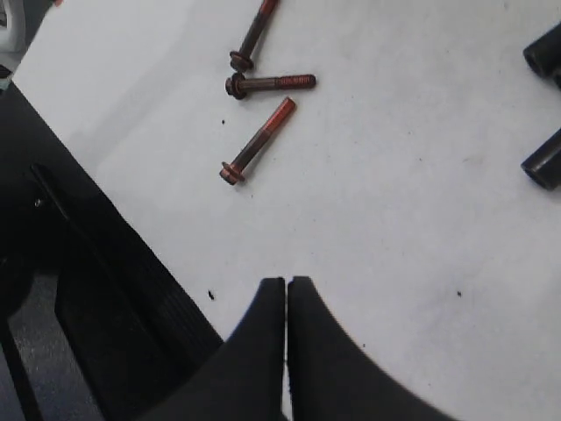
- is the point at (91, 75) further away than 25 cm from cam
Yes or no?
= yes
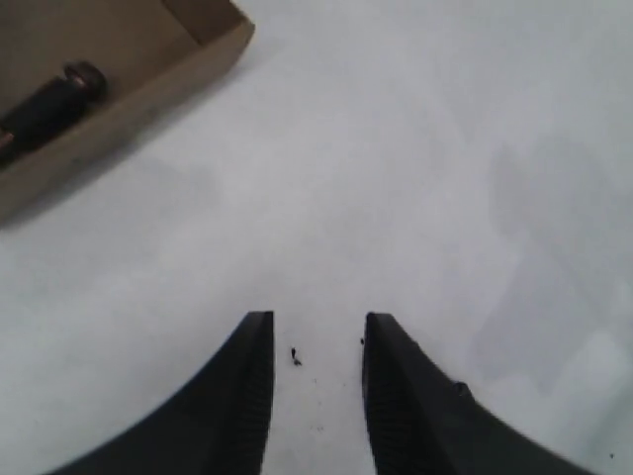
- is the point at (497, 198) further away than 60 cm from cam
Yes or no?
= no
